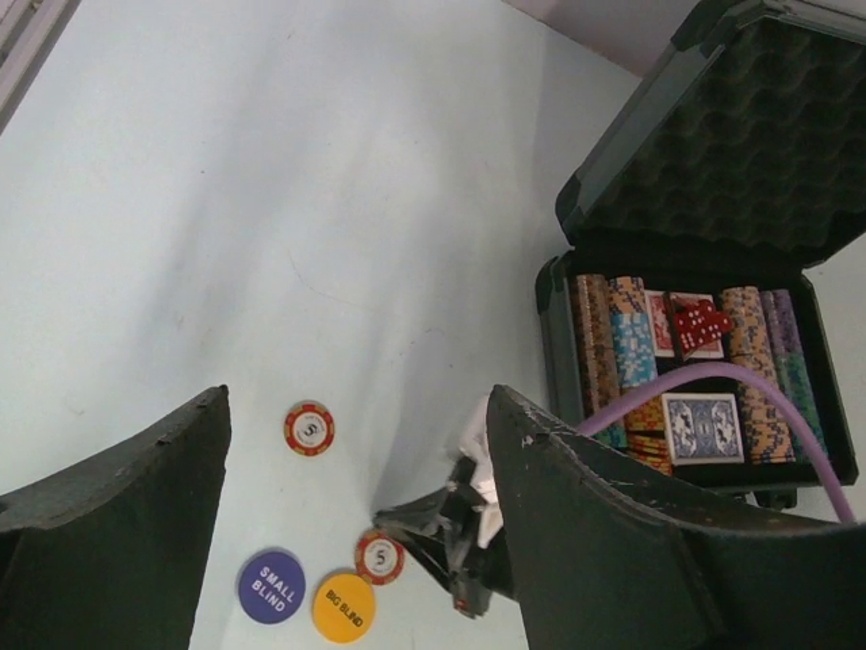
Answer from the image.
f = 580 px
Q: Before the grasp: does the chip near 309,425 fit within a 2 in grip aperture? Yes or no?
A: yes
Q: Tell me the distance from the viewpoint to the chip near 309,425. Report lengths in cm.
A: 45.0 cm
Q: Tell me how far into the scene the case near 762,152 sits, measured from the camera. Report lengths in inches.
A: 18.4 in
